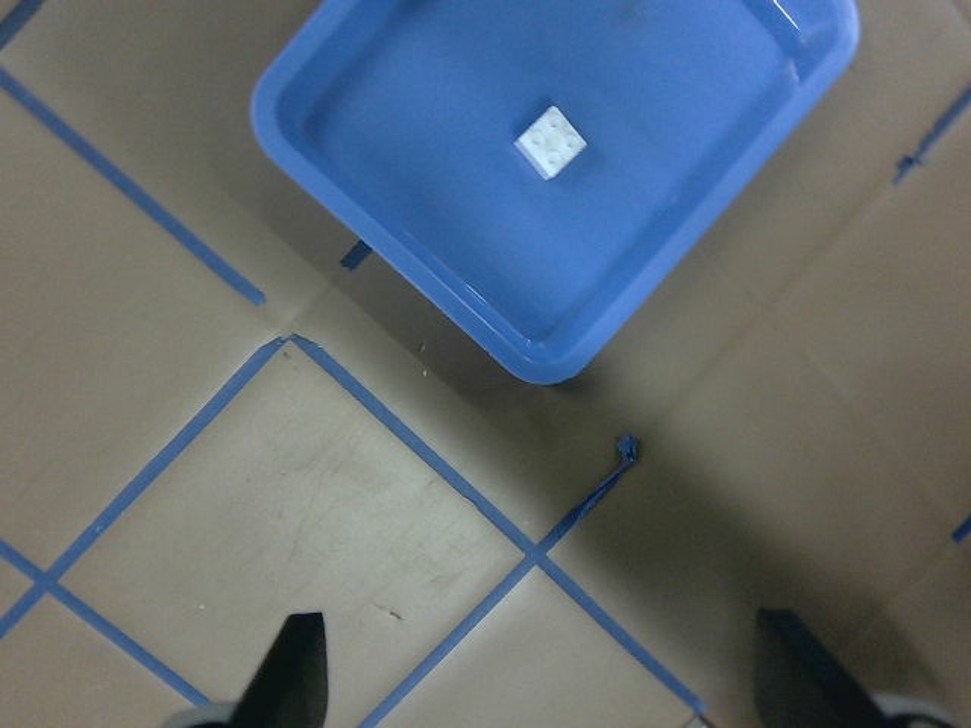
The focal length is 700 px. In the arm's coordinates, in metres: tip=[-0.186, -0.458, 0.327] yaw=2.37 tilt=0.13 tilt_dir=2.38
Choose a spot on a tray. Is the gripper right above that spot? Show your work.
Tray: pixel (457, 228)
Spot straight below the gripper: (448, 396)
Error right in the image ≈ 0.009 m
Error up in the image ≈ 0.116 m
Image right, in the arm's axes = (cos(yaw), sin(yaw)) = (cos(2.37), sin(2.37)) = (-0.717, 0.697)
Image up, in the arm's axes = (-sin(yaw), cos(yaw)) = (-0.697, -0.717)
Move = error right × image right + error up × image up = 0.009 × (-0.717, 0.697) + 0.116 × (-0.697, -0.717) = (-0.087, -0.077) m
Goal = tip + move = (-0.186, -0.458) + (-0.087, -0.077) = (-0.273, -0.535) m
Distance to move = √((-0.087)² + (-0.077)²) = 0.116 m
Lined up (within 0.02 m)? 0.116 ≥ 0.02, so no
